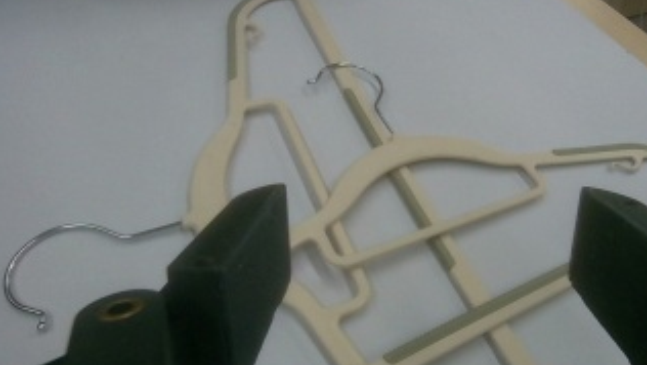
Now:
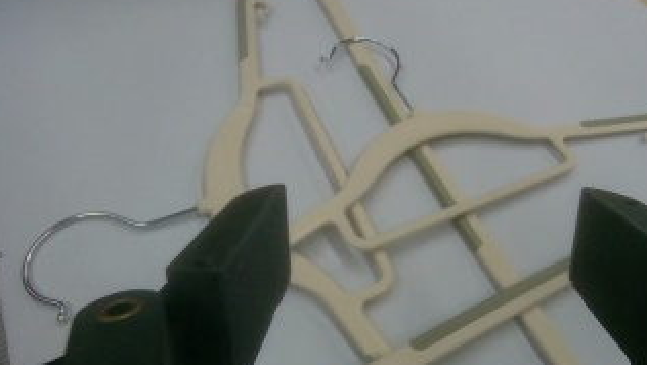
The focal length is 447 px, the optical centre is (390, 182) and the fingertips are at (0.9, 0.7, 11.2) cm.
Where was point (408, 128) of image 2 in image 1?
[389, 150]
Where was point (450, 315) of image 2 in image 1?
[422, 331]
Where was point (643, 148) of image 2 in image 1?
[610, 176]
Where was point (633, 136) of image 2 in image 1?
[601, 165]
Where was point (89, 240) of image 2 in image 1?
[72, 251]
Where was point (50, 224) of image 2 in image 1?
[34, 234]
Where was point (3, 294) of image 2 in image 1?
out of view
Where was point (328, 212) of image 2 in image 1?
[309, 229]
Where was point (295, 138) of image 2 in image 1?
[280, 157]
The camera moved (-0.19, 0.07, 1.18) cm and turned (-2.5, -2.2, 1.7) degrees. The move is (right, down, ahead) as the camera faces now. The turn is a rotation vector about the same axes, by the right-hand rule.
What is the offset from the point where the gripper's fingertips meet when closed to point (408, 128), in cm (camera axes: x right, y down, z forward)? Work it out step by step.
In image 1: (389, 150)
Lens distortion: small
Corrected for the turn = (389, 150) rotated by (2.5, 2.2, -1.7) degrees = (405, 130)
Parallax in x = 405 - 408 = -3 px, too small to triangulate
Depth by eye ~ 26.8 cm
Right of the camera = (x - centre x) * depth / focal length = (408 - 390) * 26.8 / 447 = 1.1 cm
Down from the camera = (y - centre y) * depth / focal length = (128 - 182) * 26.8 / 447 = -3.2 cm
Offset = (right, down, depth) - fingertips = (1.1, -3.2, 26.8) - (0.9, 0.7, 11.2) = (0.2, -3.9, 15.6) cm
Between the fingers? no
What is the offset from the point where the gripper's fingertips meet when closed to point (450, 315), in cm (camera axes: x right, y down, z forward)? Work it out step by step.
In image 1: (422, 331)
Lens distortion: small
Corrected for the turn = (422, 331) rotated by (2.5, 2.2, -1.7) degrees = (443, 309)
Parallax in x = 443 - 450 = -7 px, too small to triangulate
Depth by eye ~ 21.1 cm
Right of the camera = (x - centre x) * depth / focal length = (450 - 390) * 21.1 / 447 = 2.8 cm
Down from the camera = (y - centre y) * depth / focal length = (315 - 182) * 21.1 / 447 = 6.3 cm
Offset = (right, down, depth) - fingertips = (2.8, 6.3, 21.1) - (0.9, 0.7, 11.2) = (1.9, 5.6, 9.9) cm
Between the fingers? no
